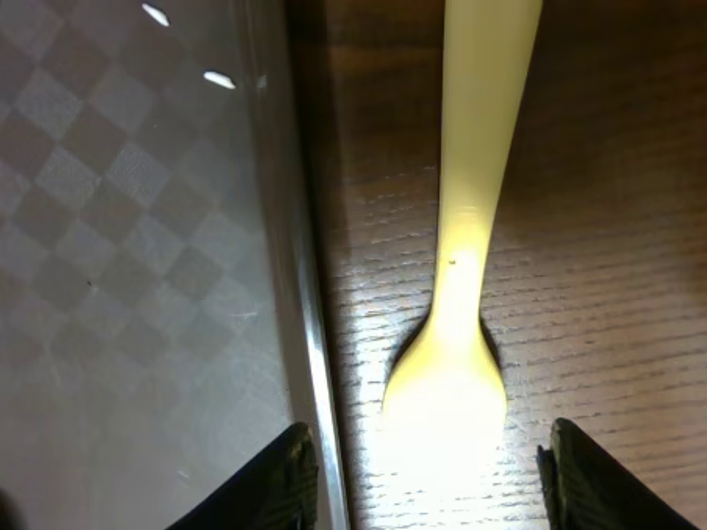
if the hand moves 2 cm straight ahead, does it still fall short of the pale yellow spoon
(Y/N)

Y.

